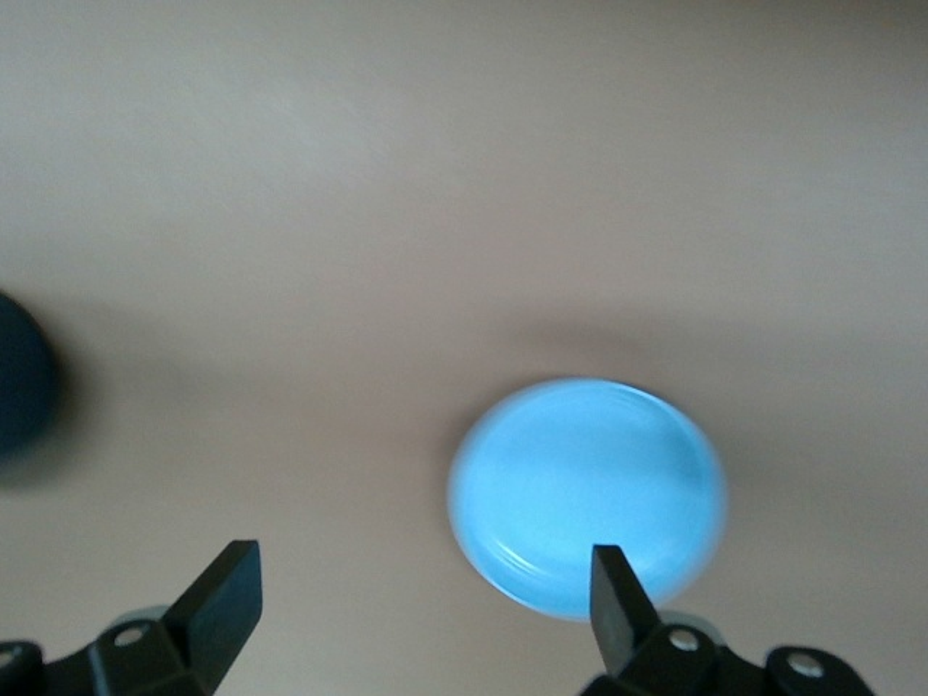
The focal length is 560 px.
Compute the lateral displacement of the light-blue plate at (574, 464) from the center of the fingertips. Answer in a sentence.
The left-right offset of the light-blue plate at (574, 464) with respect to the end effector is 98mm to the right.
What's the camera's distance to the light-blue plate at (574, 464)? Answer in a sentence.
The z-distance from the camera to the light-blue plate at (574, 464) is 443mm.
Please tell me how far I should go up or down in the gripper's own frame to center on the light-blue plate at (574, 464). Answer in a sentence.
For the arm to point straight at the light-blue plate at (574, 464), its up/down shift in the gripper's frame is 63mm down.
